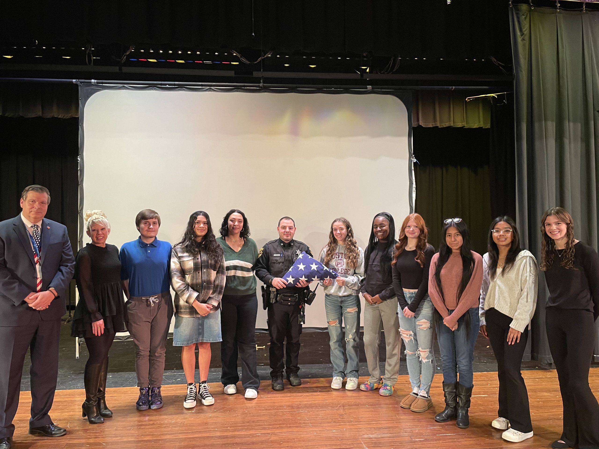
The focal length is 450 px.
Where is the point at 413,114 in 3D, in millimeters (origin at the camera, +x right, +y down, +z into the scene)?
(1808, -1749, 7203)

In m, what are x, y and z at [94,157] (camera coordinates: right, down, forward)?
(-2.30, -0.75, 5.10)

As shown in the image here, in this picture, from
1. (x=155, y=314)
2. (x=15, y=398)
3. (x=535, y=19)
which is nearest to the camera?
(x=15, y=398)

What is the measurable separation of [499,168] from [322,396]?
15.2ft

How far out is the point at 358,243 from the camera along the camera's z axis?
5434 millimetres

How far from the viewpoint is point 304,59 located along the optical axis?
6121mm

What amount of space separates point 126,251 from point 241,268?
0.96 m

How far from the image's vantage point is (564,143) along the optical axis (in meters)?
4.94

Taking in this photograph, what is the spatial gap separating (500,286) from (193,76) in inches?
198

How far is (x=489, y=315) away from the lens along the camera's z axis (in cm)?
310

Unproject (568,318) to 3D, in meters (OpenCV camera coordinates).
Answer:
(1.67, 0.58, 2.81)

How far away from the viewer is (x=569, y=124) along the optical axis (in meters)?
4.99

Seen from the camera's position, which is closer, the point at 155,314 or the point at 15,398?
the point at 15,398

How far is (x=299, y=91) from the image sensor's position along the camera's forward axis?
5.35 metres

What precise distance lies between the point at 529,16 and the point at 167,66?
444cm

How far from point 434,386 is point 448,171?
18.1ft

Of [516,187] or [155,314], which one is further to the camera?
[516,187]

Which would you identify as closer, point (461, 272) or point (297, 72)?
point (461, 272)

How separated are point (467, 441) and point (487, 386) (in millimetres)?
1215

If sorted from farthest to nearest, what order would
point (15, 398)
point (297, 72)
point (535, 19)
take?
1. point (297, 72)
2. point (535, 19)
3. point (15, 398)

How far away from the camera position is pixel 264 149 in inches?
212

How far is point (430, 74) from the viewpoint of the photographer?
6496mm

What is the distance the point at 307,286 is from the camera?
4238 millimetres
